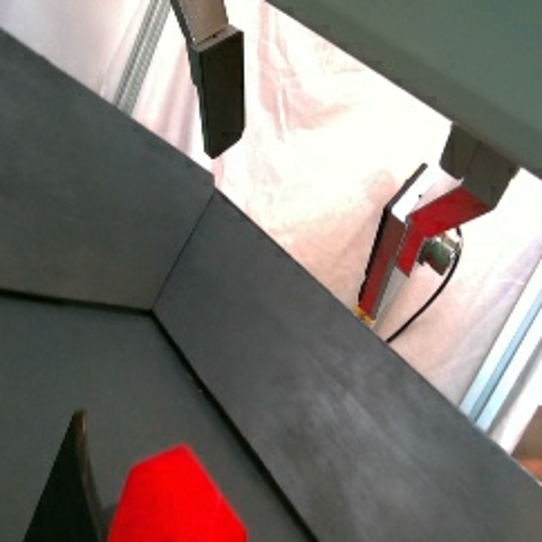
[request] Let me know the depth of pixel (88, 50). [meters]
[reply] Approximately 0.899 meters.
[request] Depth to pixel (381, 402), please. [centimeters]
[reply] Looks like 41.0 centimeters.
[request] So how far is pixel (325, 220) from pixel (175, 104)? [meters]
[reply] approx 0.475 meters
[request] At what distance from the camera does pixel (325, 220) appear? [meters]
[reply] It's roughly 0.624 meters from the lens.
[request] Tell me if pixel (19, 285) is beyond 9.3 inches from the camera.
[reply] Yes.
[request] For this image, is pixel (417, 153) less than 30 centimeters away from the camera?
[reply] No.
